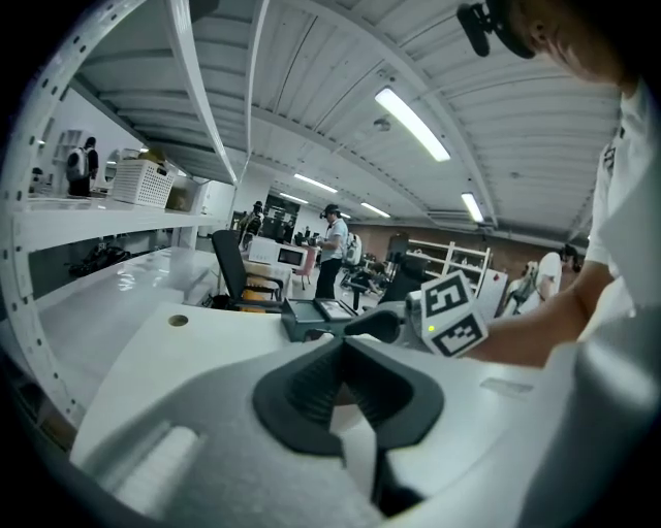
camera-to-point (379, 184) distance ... 11.9 ft
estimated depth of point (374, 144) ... 7.4 ft
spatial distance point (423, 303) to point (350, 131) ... 9.3 ft
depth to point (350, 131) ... 6.8 ft
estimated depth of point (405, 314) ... 0.7 ft
